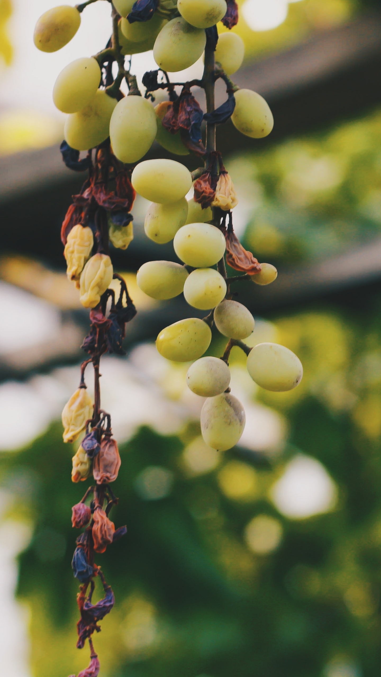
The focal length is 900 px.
How long is the green grape at x=132, y=128 please?
approx. 2.3 cm
Compared to 3.3 cm, is the single green grape at x=161, y=279 wider?
no
Do you know how wide the green grape at x=132, y=128 is?
approx. 1.6 cm
